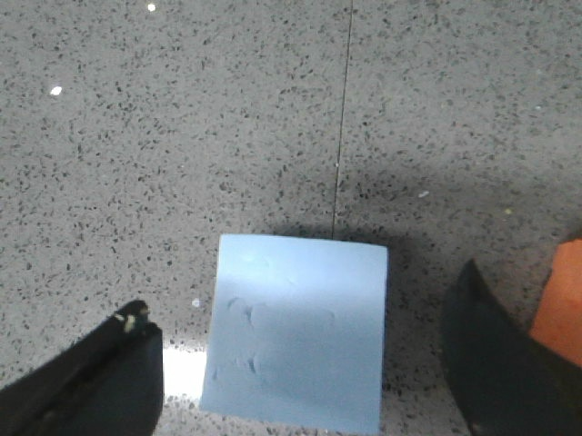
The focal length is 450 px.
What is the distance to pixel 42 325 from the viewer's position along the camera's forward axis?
0.214 meters

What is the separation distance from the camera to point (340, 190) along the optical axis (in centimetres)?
21.9

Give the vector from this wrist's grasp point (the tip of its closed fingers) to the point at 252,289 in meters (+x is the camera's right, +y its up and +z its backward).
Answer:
(-0.015, 0.004, -0.038)

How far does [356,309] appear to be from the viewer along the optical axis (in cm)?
15.1

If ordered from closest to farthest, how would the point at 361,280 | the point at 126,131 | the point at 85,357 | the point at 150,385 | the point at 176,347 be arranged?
the point at 85,357 → the point at 150,385 → the point at 361,280 → the point at 176,347 → the point at 126,131

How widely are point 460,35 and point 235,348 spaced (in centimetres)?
19.0

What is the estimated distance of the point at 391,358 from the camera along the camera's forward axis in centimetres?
20.2

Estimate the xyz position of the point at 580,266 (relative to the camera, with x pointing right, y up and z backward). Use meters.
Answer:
(0.117, -0.024, -0.181)

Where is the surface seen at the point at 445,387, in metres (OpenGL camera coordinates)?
(0.069, -0.079, -0.198)

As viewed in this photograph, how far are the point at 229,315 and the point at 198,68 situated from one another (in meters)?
0.142

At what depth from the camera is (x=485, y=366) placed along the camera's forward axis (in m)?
0.091

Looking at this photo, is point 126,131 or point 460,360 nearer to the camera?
point 460,360

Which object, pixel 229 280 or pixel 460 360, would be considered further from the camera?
pixel 229 280

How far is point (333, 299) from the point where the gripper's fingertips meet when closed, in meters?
0.038

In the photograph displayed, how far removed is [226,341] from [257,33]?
16.4 centimetres

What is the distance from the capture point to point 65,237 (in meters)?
0.222

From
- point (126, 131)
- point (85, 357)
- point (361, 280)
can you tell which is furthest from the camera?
point (126, 131)

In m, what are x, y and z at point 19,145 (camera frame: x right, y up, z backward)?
(-0.139, 0.032, -0.234)

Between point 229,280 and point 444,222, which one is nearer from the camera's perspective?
point 229,280

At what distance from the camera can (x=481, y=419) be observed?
0.309ft

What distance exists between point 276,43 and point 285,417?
7.10 inches

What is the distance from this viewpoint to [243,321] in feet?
0.500

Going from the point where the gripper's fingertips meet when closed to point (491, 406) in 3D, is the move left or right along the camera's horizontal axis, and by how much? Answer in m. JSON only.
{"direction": "right", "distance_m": 0.037}

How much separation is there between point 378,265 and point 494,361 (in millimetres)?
68

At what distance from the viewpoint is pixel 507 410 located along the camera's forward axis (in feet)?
0.273

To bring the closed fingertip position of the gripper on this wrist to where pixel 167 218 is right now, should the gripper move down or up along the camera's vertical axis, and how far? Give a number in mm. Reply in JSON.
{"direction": "up", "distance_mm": 27}

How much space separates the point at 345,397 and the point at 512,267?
10.9 centimetres
